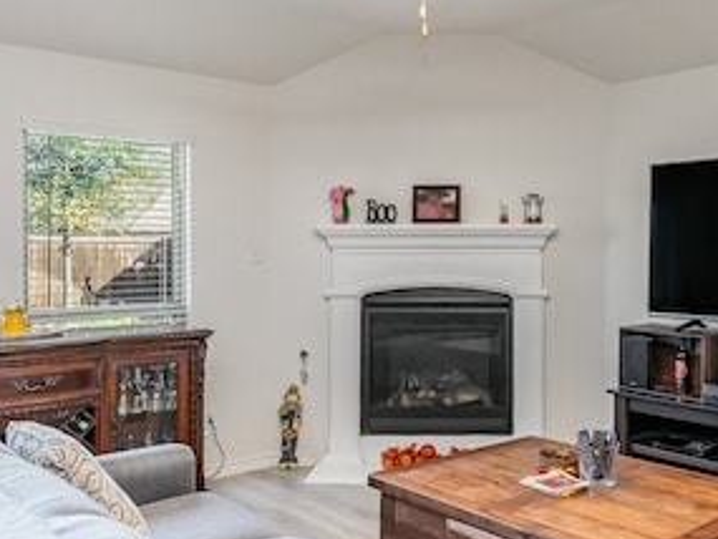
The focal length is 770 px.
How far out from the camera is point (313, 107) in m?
5.16

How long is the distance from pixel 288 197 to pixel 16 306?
169 cm

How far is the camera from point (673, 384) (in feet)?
13.4

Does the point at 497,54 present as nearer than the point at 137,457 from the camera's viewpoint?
No

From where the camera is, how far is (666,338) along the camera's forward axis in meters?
4.10

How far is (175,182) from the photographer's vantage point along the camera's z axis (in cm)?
497

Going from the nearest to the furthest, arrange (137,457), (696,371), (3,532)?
(3,532), (137,457), (696,371)

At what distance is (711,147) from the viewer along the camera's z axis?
435 cm

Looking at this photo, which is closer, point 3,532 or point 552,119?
point 3,532

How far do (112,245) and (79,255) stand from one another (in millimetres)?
194

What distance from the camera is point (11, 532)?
1.52 metres

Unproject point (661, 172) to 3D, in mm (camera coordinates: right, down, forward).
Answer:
(1778, -571, 4271)

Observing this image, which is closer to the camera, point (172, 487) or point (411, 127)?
point (172, 487)

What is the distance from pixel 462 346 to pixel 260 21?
2342 millimetres

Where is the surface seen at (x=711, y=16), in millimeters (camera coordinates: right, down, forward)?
(1916, -1378, 3874)

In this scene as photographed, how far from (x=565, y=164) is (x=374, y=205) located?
51.0 inches

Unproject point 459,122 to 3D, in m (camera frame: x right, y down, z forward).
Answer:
(0.69, -0.98, 5.02)

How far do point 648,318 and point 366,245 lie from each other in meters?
1.87

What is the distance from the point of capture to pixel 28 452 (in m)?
2.28

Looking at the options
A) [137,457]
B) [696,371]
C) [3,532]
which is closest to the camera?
[3,532]

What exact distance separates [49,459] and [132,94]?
2.97 meters

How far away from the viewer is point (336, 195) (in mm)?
5061

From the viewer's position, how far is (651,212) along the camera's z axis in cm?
438
